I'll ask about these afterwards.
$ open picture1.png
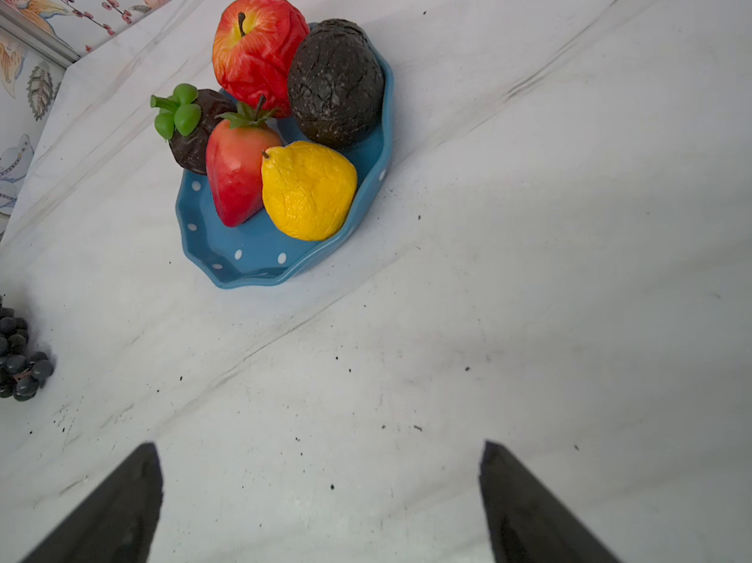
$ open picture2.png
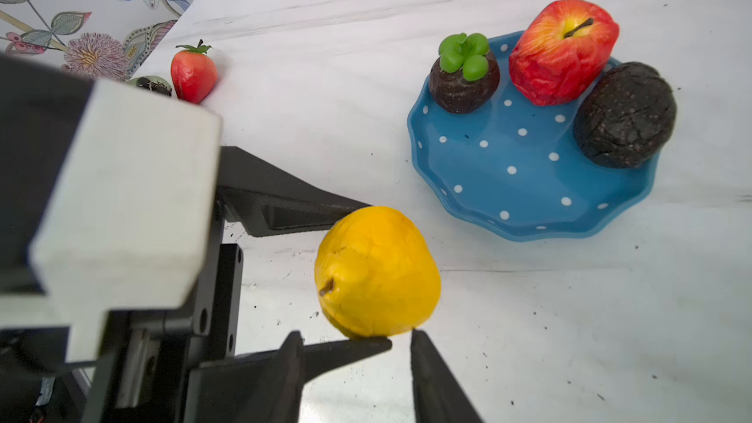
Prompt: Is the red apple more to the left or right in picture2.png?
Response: Right.

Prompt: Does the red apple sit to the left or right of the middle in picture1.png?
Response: Left.

